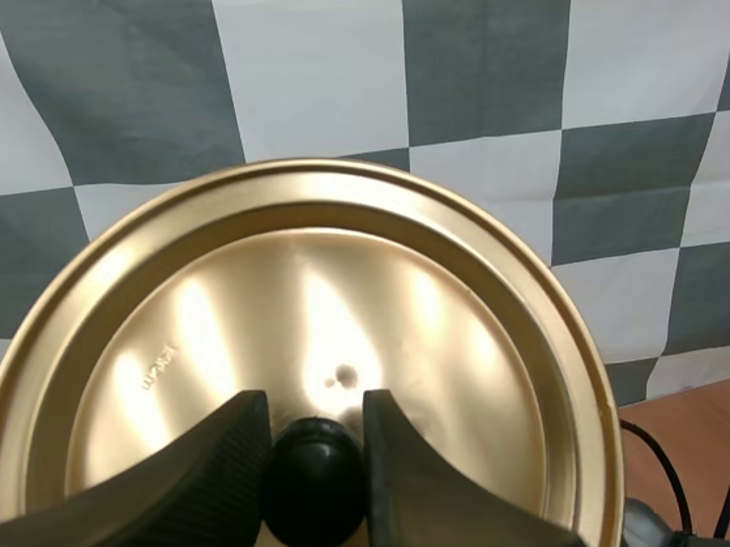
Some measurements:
Measured from the camera, the farther of pixel x=153, y=343 and pixel x=43, y=253 is pixel x=43, y=253.
The distance of pixel x=244, y=1 from pixel x=444, y=332 is about 0.375 meters.
Pixel x=244, y=1 lies at roughly 0.417 meters from the camera.
Pixel x=682, y=176 appears at a camera distance of 0.538 meters.
Pixel x=444, y=332 has a depth from the camera of 0.157 meters.
Looking through the camera, pixel x=376, y=55 is about 0.452 meters away.
The camera sees pixel x=77, y=481 at a depth of 0.141 meters.
distance from pixel x=43, y=253 to pixel x=682, y=176 is roughly 0.644 meters
